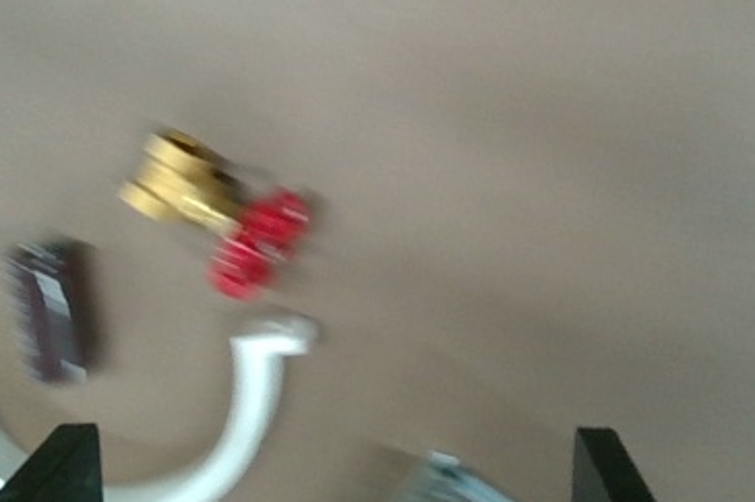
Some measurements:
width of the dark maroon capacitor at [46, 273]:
3.2 centimetres
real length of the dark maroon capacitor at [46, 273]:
6.4 centimetres
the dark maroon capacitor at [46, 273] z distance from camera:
35.8 centimetres
